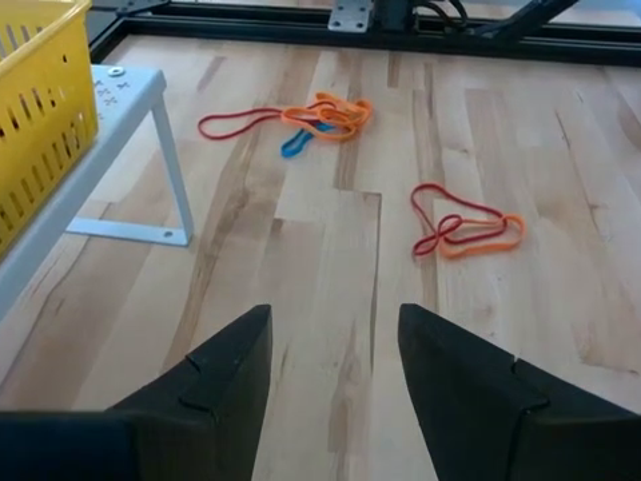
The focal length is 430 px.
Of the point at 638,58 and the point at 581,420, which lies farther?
the point at 638,58

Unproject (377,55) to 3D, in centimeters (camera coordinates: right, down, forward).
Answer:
(7.2, -23.7, 55.8)

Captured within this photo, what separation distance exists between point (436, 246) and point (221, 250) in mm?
168

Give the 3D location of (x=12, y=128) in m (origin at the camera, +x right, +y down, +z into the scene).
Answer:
(-0.102, -0.037, 0.137)

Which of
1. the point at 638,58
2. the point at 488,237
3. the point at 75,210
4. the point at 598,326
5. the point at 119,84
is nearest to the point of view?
the point at 75,210

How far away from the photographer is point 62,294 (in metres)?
0.30

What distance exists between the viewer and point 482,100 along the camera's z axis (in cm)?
49.0

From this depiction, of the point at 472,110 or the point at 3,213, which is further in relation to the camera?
the point at 472,110

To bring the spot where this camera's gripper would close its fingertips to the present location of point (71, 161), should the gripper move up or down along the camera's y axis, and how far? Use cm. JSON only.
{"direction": "up", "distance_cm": 5.4}

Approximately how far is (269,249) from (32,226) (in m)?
0.19

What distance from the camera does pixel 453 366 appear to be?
0.08m

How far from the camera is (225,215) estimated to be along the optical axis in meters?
0.36

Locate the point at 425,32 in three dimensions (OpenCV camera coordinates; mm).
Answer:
(134, -266, 561)

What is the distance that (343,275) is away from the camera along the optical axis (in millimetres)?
322

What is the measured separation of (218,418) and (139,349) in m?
0.25

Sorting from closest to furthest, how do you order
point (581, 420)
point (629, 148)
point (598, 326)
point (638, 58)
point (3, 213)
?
1. point (581, 420)
2. point (3, 213)
3. point (598, 326)
4. point (629, 148)
5. point (638, 58)

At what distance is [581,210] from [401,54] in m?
0.31

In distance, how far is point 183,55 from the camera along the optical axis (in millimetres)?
551

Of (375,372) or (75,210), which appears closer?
(75,210)

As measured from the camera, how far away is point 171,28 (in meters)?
0.58

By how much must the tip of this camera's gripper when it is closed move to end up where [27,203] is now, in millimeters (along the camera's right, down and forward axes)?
(-114, -34, 45)

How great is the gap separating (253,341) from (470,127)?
430 mm

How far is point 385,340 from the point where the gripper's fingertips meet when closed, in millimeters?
188

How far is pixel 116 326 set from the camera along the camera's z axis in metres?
0.29

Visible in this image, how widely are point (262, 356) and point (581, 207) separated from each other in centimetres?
37.6

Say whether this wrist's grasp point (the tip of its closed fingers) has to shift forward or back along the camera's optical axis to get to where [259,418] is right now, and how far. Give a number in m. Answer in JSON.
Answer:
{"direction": "back", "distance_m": 0.021}

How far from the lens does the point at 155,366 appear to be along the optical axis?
0.883ft
